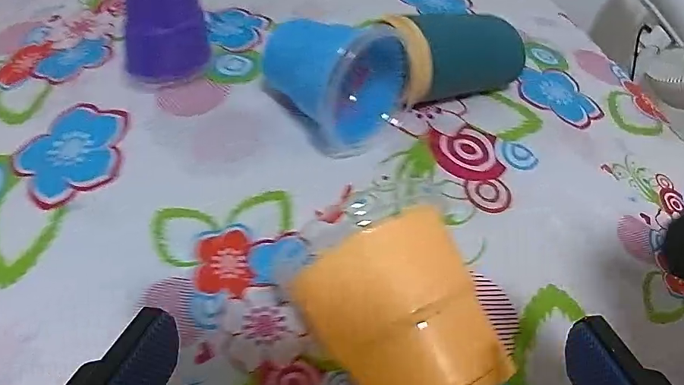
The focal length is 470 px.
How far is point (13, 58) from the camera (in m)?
0.321
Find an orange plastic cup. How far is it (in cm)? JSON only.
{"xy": [386, 300], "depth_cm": 15.0}
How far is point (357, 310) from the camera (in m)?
0.153
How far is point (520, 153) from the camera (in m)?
0.306
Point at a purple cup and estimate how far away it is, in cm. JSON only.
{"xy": [163, 29], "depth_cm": 28.2}
